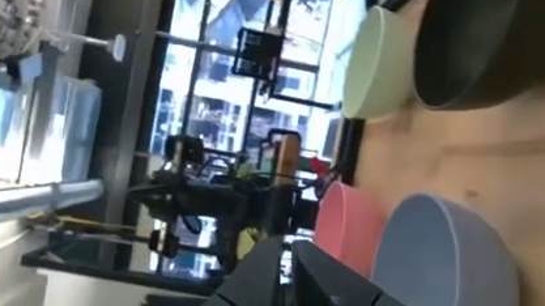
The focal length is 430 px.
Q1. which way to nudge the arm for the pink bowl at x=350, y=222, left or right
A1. Right

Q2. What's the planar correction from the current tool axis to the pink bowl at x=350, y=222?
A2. 11.0 centimeters right and 17.6 centimeters down

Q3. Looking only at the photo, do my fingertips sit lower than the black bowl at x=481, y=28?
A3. Yep

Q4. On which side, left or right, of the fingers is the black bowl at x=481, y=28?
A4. Right

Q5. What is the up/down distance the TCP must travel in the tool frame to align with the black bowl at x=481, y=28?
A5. 5.5 centimeters up

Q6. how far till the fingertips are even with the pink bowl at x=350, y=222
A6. Approx. 38.6 centimeters

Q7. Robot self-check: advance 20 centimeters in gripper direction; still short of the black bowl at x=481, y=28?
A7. Yep

